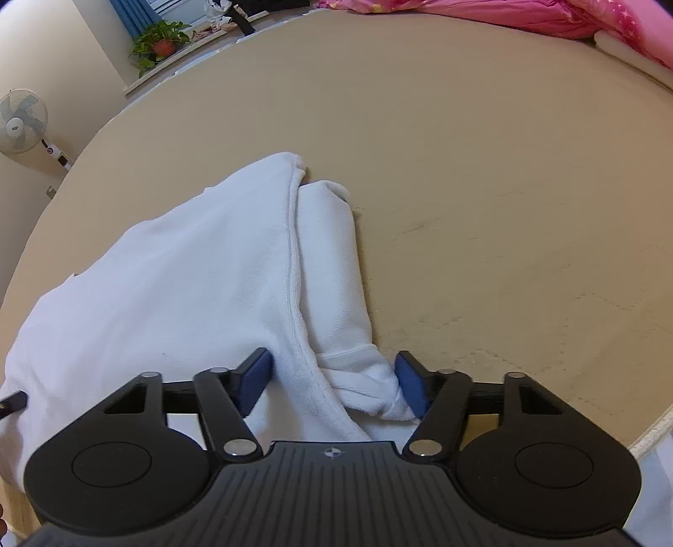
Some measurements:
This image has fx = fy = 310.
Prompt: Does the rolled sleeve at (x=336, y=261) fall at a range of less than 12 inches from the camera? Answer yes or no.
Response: Yes.

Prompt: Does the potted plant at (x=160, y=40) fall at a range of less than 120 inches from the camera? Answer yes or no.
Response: Yes.

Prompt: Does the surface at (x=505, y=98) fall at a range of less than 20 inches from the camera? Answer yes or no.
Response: Yes.

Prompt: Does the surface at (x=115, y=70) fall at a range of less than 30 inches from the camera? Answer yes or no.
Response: No.

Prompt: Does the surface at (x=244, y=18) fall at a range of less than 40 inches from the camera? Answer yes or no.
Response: No.

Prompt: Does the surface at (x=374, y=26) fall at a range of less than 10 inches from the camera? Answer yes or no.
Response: No.

